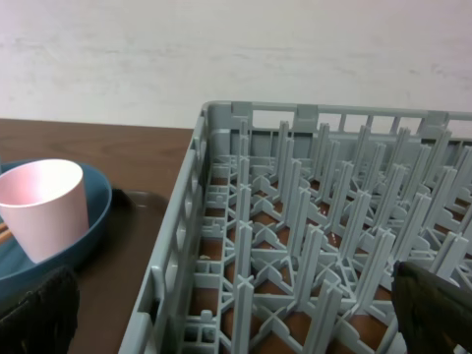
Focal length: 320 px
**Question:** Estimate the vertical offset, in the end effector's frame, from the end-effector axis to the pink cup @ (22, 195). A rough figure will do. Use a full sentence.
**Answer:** For the arm to point straight at the pink cup @ (22, 195), its up/down shift in the gripper's own frame is 0.07 m down.

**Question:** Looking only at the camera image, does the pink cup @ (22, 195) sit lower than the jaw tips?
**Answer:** No.

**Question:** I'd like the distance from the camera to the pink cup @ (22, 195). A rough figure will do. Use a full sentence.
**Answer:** From the viewpoint of this photo, the pink cup @ (22, 195) is 0.30 m away.

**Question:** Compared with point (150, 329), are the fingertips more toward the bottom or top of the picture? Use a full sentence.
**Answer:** The fingertips are nearer the top of the picture than point (150, 329).

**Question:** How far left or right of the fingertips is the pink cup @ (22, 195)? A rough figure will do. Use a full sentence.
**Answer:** The side offset from the fingertips to the pink cup @ (22, 195) works out to 0.20 m to the left.

